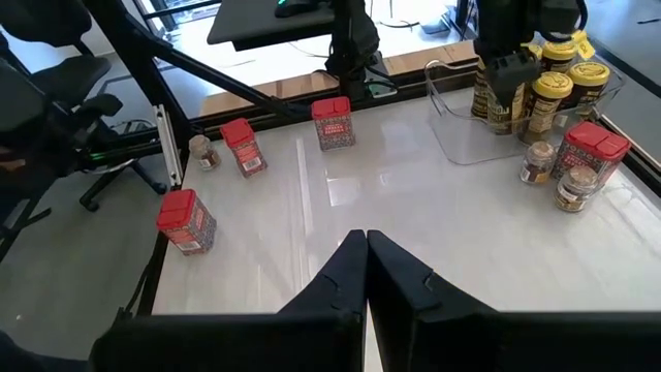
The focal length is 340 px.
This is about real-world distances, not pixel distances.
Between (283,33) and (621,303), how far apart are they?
897mm

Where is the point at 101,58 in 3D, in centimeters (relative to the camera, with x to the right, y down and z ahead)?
(-120.8, -65.8, 169.9)

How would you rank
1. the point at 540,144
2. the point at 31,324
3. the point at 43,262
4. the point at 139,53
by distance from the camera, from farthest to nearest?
the point at 43,262
the point at 31,324
the point at 139,53
the point at 540,144

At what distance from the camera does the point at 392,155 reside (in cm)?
59.5

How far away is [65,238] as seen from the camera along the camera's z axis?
1.74m

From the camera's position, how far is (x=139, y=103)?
247.0cm

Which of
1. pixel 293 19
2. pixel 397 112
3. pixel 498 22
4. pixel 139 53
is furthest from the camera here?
pixel 293 19

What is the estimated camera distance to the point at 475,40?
1.547 feet

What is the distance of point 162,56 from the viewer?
1.860 feet

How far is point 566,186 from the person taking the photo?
0.45 m

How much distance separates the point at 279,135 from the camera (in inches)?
26.86

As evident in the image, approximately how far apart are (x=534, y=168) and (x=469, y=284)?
0.20 meters

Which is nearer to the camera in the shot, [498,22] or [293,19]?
[498,22]

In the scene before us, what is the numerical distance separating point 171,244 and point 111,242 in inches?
56.46

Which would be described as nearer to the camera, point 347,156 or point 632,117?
point 347,156

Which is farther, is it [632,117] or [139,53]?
[632,117]

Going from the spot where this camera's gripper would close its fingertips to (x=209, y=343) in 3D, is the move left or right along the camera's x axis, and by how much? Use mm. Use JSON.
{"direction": "left", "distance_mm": 24}

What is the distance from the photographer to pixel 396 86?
0.70 metres

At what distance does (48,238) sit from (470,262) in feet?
7.12

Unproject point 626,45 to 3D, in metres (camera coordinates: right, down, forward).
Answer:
(1.860, -0.908, 2.140)

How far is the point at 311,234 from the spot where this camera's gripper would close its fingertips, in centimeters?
40.8

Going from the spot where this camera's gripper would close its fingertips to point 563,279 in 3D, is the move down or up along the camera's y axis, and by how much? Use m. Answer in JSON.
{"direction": "down", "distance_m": 0.095}

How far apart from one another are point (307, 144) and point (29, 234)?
2.03 m

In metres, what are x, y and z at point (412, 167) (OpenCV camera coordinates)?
(0.127, -0.032, 0.567)

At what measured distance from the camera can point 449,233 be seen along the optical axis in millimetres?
475

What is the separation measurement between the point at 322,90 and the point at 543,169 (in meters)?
0.47

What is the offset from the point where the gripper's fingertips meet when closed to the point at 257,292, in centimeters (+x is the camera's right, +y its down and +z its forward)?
(-12.0, 12.7, 35.0)
